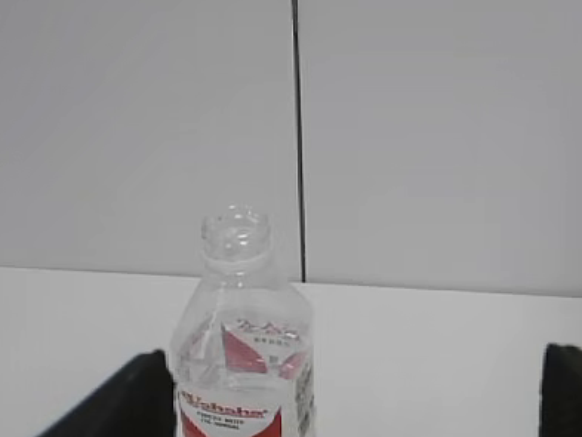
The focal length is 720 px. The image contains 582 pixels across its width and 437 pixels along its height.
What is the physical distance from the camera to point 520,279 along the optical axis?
62.7 cm

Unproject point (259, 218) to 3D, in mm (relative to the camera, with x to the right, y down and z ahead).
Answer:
(-13, 0, 317)

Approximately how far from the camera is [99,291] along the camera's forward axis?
65.3 centimetres

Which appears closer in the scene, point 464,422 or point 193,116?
point 464,422

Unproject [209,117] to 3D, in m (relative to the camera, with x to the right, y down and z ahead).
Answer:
(-0.065, -0.081, 0.600)

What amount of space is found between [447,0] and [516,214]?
0.609ft

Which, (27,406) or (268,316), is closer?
(268,316)

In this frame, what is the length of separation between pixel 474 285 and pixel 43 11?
16.29 inches

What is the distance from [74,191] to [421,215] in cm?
30.0

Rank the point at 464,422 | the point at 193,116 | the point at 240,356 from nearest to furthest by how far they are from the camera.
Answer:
the point at 240,356 → the point at 464,422 → the point at 193,116

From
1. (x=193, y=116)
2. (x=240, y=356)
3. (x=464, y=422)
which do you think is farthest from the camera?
(x=193, y=116)

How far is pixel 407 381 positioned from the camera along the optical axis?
1.750 ft

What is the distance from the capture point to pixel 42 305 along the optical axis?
636 mm

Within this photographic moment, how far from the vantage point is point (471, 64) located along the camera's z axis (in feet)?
1.79

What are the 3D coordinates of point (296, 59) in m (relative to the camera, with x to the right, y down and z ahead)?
(0.005, -0.122, 0.566)

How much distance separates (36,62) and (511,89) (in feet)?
1.22

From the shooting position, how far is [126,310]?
62.5 cm

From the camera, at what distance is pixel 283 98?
58.1cm

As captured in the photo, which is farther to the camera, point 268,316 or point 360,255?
point 360,255

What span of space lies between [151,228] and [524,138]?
33.0 cm

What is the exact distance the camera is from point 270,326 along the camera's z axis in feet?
1.05

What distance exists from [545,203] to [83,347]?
1.279 ft

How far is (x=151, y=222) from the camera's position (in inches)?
25.85
